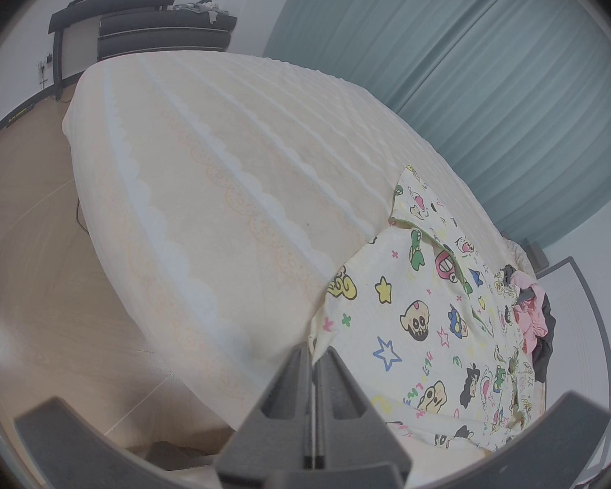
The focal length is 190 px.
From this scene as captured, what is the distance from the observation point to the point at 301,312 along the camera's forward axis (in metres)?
0.112

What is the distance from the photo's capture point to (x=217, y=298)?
0.321ft

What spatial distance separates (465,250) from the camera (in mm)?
286

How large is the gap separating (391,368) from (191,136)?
25.9 cm

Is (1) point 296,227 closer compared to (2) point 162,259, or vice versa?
(2) point 162,259

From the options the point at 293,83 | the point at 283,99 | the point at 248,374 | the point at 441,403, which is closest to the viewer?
the point at 248,374

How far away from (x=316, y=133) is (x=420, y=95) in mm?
1491

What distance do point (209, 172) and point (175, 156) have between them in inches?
1.37

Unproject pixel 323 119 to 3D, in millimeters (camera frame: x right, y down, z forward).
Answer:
(31, -231, 307)

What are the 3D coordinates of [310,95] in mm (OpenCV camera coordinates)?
(9, -353, 372)

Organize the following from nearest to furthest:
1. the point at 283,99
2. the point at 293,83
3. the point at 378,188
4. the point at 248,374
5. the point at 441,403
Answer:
the point at 248,374 < the point at 441,403 < the point at 378,188 < the point at 283,99 < the point at 293,83

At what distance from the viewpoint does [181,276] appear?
0.096 metres

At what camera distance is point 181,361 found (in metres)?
0.085

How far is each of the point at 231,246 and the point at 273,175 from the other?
3.24 inches

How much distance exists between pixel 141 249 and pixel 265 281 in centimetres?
8.2

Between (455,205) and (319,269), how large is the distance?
22.97 inches

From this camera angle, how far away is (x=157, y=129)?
13.4 centimetres

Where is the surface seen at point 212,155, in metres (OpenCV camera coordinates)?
(-0.082, -0.078, 0.145)

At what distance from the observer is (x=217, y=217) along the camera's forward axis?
0.120 m

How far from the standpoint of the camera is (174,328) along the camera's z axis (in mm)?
87

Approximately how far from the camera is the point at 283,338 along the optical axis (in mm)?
101

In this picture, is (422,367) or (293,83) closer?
(422,367)

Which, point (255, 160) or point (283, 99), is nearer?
point (255, 160)
